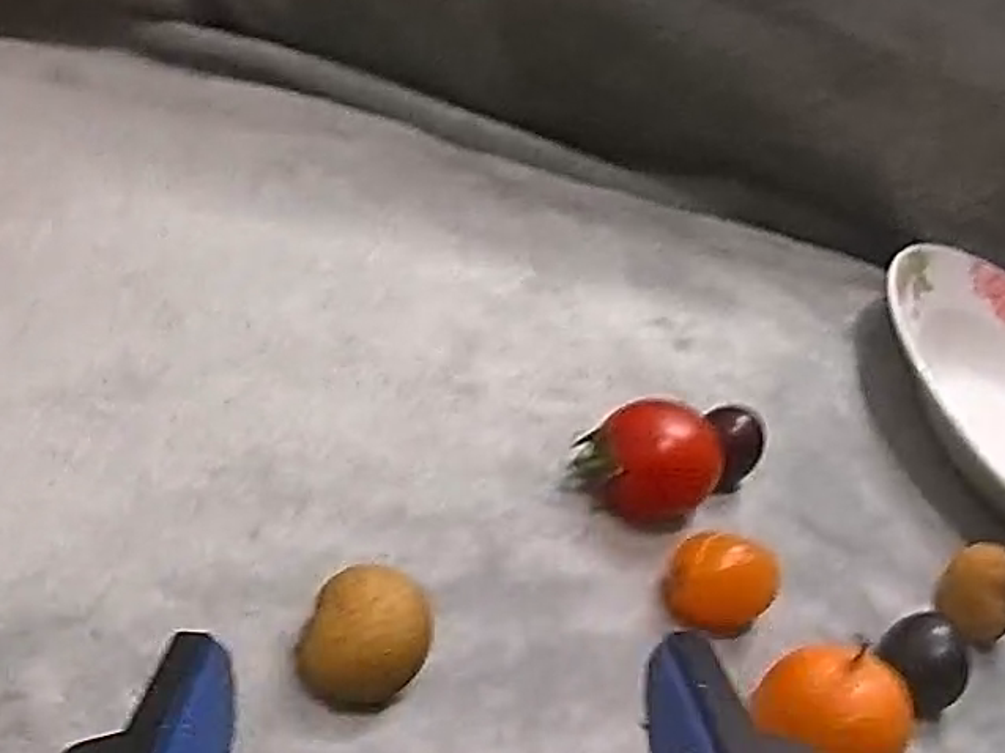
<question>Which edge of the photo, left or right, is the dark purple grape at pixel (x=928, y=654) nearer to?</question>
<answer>right</answer>
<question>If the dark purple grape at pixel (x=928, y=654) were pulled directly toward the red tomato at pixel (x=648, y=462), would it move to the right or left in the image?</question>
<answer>left</answer>
